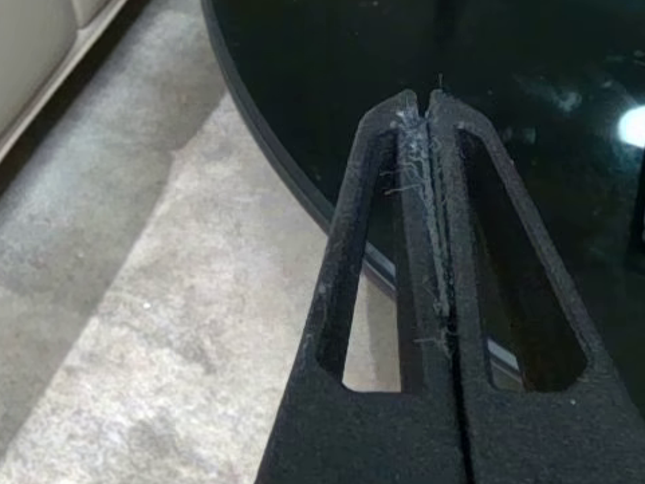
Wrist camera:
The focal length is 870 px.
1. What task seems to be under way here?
No clear task can be made out; the gripper is closed over the edge of a dark round surface with no object visibly held.
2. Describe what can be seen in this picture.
A black two-fingered gripper, with pale fibres stuck along its closed fingers, is held over the edge of a dark, shiny round surface, with a mottled pale grey floor covering below and part of a light-coloured piece of furniture at the upper left.
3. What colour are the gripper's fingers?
Black
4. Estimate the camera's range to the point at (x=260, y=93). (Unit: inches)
19.8 in
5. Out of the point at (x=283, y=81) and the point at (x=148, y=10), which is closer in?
the point at (x=283, y=81)
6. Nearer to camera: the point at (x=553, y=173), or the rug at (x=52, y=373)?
the point at (x=553, y=173)
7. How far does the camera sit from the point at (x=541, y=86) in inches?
19.8 in
